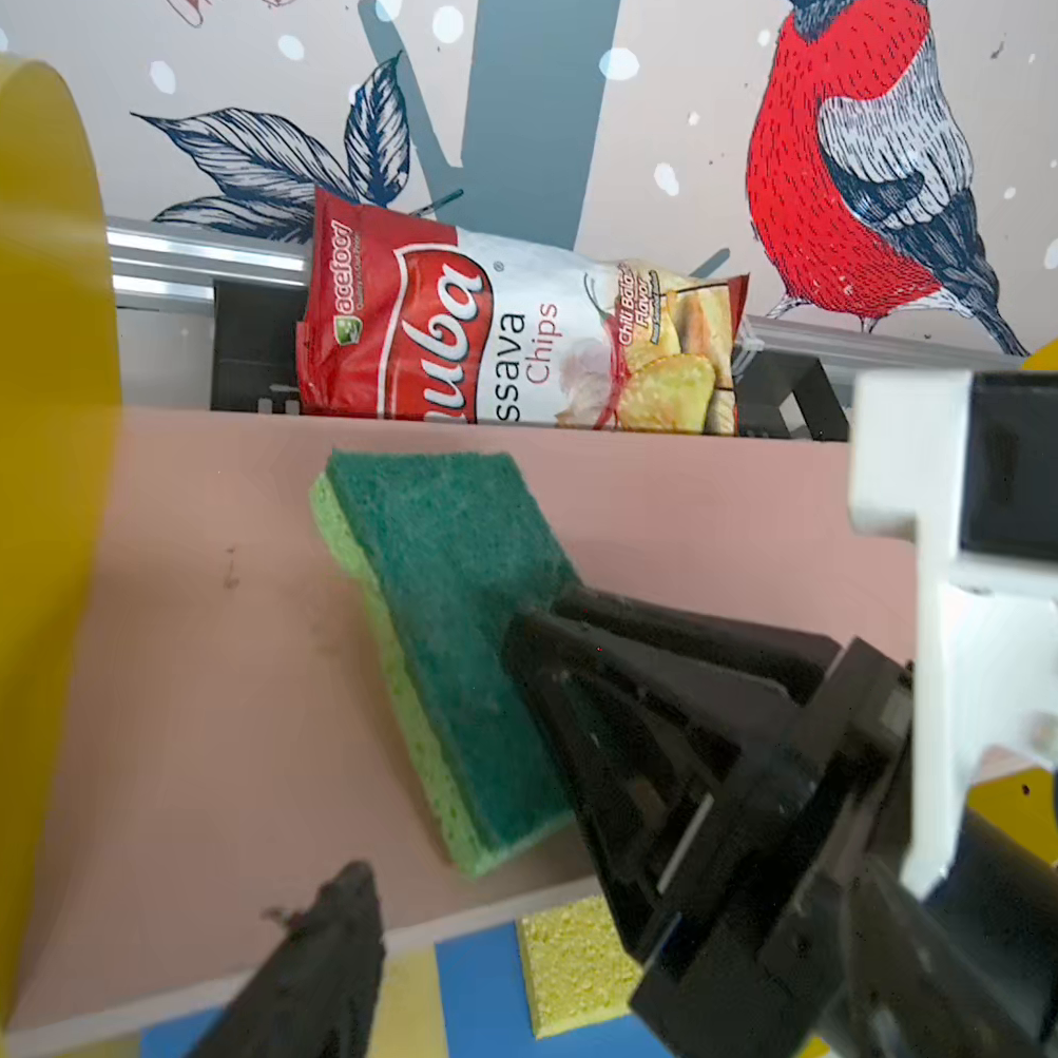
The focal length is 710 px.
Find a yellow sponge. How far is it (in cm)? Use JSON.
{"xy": [579, 968], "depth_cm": 40.4}
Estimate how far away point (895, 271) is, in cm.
59.4
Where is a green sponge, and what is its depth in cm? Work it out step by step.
Position in the image: (431, 525)
Opposite edges: (408, 455), (557, 827)
Size in the image = sqrt((557 - 408)**2 + (827 - 455)**2) = 401 px
Physical size ~ 11.9 cm
Depth = focal length * physical size / size in the image = 710 * 11.9 / 401 = 21.1 cm
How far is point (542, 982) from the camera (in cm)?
39.4
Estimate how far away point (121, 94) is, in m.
0.355
